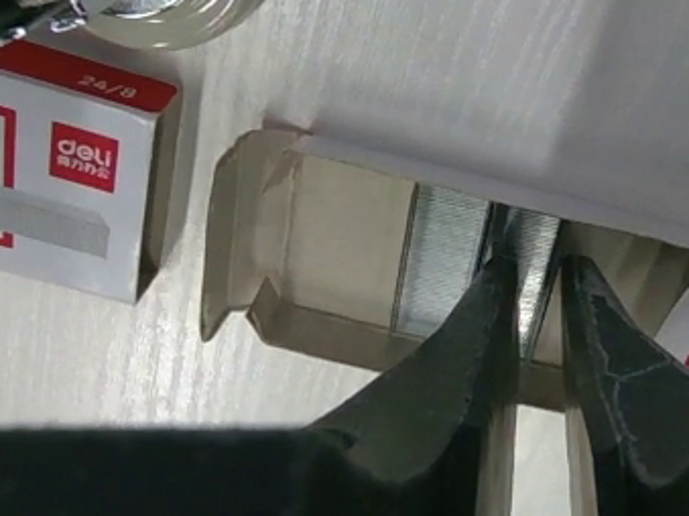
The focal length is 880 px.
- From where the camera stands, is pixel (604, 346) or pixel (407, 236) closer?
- Pixel (604, 346)
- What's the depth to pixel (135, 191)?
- Roughly 14.4cm
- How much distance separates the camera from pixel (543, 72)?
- Roughly 12.7cm
